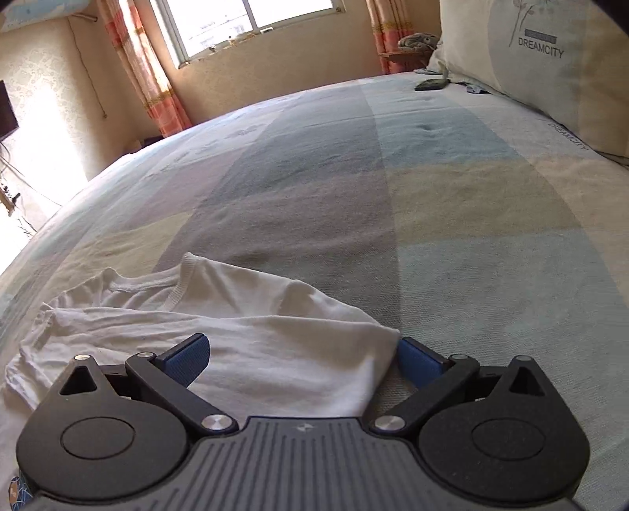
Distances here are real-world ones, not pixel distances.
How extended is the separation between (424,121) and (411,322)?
0.395 metres

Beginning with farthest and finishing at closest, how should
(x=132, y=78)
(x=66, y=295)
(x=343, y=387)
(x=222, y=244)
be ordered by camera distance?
(x=132, y=78)
(x=66, y=295)
(x=222, y=244)
(x=343, y=387)

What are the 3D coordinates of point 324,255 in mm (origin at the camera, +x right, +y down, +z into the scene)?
(16, -12, 241)

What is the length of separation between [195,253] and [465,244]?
26.5 centimetres

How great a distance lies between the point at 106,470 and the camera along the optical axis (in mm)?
35

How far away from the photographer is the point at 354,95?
2.418 ft

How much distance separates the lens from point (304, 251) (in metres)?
0.252

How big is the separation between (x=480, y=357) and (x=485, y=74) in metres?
0.639

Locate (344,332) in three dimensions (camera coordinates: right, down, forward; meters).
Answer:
(0.022, 0.035, 0.159)

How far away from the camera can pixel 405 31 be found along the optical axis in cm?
140.1

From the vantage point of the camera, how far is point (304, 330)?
0.166 meters

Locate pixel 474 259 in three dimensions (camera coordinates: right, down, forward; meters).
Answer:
(0.125, -0.008, 0.190)

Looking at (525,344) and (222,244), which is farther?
(222,244)

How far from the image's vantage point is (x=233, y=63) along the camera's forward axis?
5.991 ft

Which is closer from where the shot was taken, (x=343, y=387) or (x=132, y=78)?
(x=343, y=387)

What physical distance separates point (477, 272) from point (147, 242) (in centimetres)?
39.9

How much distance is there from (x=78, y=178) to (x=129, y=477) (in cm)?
248.2

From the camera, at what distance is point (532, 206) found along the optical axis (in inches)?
8.15

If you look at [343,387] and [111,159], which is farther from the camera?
[111,159]

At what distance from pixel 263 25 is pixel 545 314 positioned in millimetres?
2470

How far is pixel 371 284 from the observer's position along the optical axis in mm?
205

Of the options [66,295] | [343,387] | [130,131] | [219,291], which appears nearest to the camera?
[343,387]

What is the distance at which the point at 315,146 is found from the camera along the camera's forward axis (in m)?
0.441
